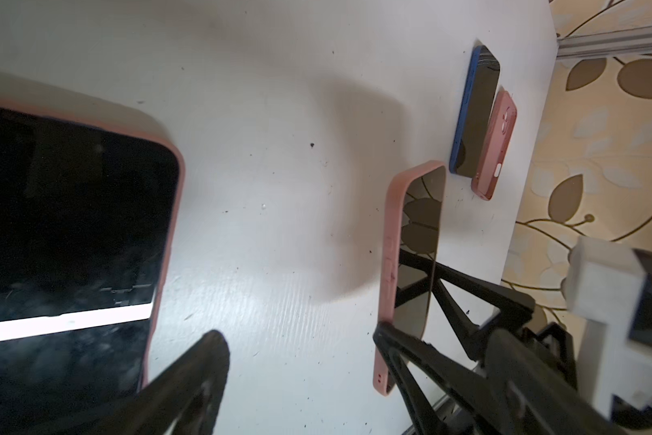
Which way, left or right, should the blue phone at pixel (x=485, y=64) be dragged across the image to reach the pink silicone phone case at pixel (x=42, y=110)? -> left
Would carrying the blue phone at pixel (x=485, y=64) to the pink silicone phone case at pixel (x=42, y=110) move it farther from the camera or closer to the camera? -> closer
